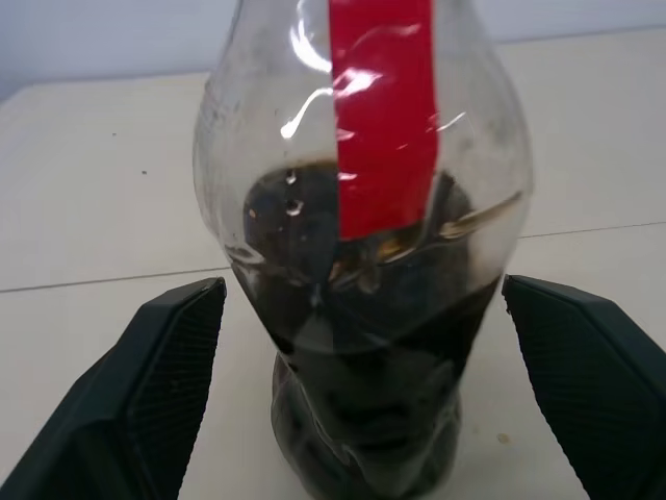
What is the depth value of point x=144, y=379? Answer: 6.1 centimetres, roughly.
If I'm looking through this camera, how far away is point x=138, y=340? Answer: Roughly 6.7 centimetres from the viewpoint.
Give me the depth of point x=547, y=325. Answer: Somewhere near 8.3 centimetres.
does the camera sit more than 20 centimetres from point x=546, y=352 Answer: No
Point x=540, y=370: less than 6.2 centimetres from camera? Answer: No
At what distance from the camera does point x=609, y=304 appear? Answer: The depth is 7.5 centimetres.
